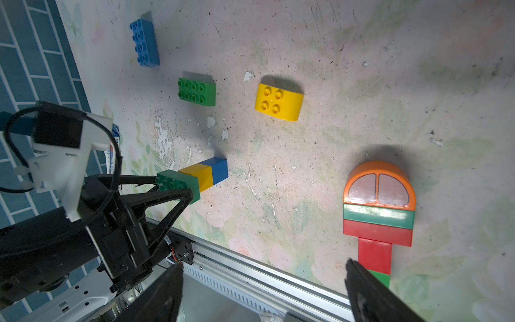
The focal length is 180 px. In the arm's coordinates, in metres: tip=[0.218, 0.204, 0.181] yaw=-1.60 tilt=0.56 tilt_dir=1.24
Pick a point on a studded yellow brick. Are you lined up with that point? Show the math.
Studded yellow brick: pixel (279, 103)
Spot straight below the gripper: (328, 172)
Gap right in the picture ≈ -0.061 m
Gap up in the picture ≈ 0.078 m
Picture right, in the arm's axes = (cos(yaw), sin(yaw)) = (cos(-1.60), sin(-1.60)) = (-0.029, -1.000)
Picture up, in the arm's axes = (-sin(yaw), cos(yaw)) = (1.000, -0.029)
Move = gap right × picture right + gap up × picture up = -0.061 × (-0.029, -1.000) + 0.078 × (1.000, -0.029) = (0.080, 0.059) m
New position = tip + move = (0.218, 0.204) + (0.080, 0.059) = (0.298, 0.263) m
Length of the move = √(0.080² + 0.059²) = 0.099 m
Lined up (within 0.02 m)? 0.099 ≥ 0.02, so no
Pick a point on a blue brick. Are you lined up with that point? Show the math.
Blue brick: pixel (142, 27)
Spot straight below the gripper: (328, 172)
Gap right in the picture ≈ -0.325 m
Gap up in the picture ≈ 0.195 m
Picture right, in the arm's axes = (cos(yaw), sin(yaw)) = (cos(-1.60), sin(-1.60)) = (-0.029, -1.000)
Picture up, in the arm's axes = (-sin(yaw), cos(yaw)) = (1.000, -0.029)
Move = gap right × picture right + gap up × picture up = -0.325 × (-0.029, -1.000) + 0.195 × (1.000, -0.029) = (0.204, 0.319) m
New position = tip + move = (0.218, 0.204) + (0.204, 0.319) = (0.422, 0.523) m
Length of the move = √(0.204² + 0.319²) = 0.379 m
Lined up (within 0.02 m)? 0.379 ≥ 0.02, so no
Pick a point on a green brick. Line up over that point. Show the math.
Green brick: pixel (195, 92)
Spot straight below the gripper: (328, 172)
Gap right in the picture ≈ -0.206 m
Gap up in the picture ≈ 0.094 m
Picture right, in the arm's axes = (cos(yaw), sin(yaw)) = (cos(-1.60), sin(-1.60)) = (-0.029, -1.000)
Picture up, in the arm's axes = (-sin(yaw), cos(yaw)) = (1.000, -0.029)
Move = gap right × picture right + gap up × picture up = -0.206 × (-0.029, -1.000) + 0.094 × (1.000, -0.029) = (0.100, 0.203) m
New position = tip + move = (0.218, 0.204) + (0.100, 0.203) = (0.318, 0.407) m
Length of the move = √(0.100² + 0.203²) = 0.226 m
Lined up before moving (within 0.02 m)? 0.226 ≥ 0.02, so no
